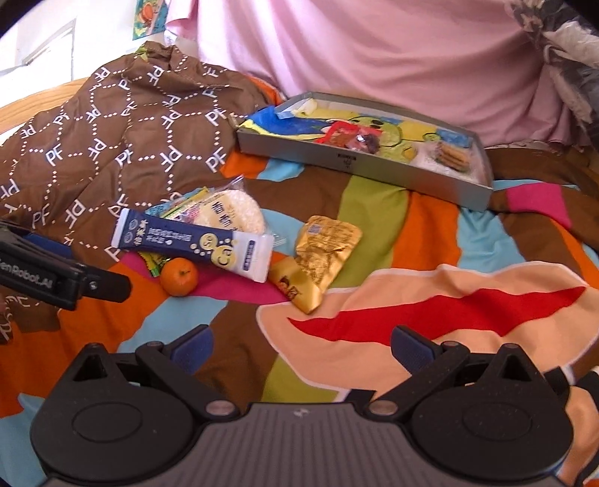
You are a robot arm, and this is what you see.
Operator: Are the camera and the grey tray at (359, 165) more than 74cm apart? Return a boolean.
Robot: False
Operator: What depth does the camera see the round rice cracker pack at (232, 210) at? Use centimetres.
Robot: 27.5
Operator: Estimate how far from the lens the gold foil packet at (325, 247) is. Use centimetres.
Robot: 27.5
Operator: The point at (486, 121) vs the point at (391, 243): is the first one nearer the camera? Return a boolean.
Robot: False
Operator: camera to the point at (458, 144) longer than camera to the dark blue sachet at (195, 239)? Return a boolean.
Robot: True
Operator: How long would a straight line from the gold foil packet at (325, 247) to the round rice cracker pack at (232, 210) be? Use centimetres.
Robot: 10.2
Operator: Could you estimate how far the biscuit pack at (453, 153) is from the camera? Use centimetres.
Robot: 27.9
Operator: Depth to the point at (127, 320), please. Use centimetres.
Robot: 19.8
